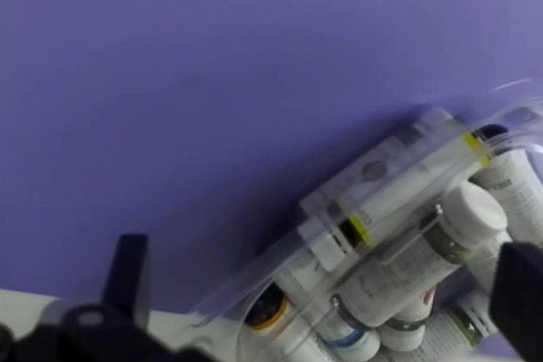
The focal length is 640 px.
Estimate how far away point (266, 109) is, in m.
0.279
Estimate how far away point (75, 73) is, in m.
0.261
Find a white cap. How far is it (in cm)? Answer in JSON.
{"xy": [475, 218], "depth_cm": 23.5}
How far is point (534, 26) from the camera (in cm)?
28.2
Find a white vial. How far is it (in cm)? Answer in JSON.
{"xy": [416, 260], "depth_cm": 25.0}
